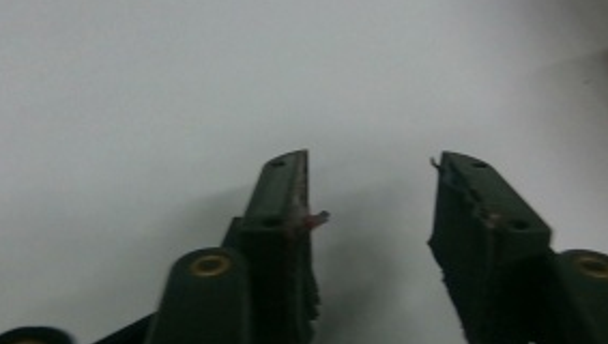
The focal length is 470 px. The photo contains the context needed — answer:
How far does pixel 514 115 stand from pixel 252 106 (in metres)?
0.08

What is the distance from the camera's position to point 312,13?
0.539ft

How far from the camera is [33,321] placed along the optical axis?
0.366 feet

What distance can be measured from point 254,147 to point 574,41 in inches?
4.78

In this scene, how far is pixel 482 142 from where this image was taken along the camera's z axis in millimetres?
140

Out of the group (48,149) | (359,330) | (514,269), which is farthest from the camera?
(48,149)

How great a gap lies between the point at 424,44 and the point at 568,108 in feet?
0.17

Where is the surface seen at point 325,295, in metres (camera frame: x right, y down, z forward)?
(0.006, 0.031, 0.116)

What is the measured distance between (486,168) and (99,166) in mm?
101

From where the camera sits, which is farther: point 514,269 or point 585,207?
point 585,207

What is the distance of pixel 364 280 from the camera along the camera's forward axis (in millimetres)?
118

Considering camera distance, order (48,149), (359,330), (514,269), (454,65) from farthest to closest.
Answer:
1. (454,65)
2. (48,149)
3. (359,330)
4. (514,269)

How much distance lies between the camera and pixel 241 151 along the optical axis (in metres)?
0.14

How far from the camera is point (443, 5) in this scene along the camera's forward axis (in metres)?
0.17

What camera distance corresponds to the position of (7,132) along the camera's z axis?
0.14 m

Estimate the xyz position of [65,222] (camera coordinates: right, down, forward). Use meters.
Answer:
(-0.061, 0.013, 0.124)

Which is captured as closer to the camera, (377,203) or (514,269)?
(514,269)

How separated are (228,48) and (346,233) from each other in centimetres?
7.4

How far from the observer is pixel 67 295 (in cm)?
11.5

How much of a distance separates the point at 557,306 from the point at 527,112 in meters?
0.10

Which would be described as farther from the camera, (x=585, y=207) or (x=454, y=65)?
(x=454, y=65)

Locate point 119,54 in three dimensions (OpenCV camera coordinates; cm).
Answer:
(-5.8, -3.7, 15.2)

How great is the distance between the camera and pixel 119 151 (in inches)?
5.30
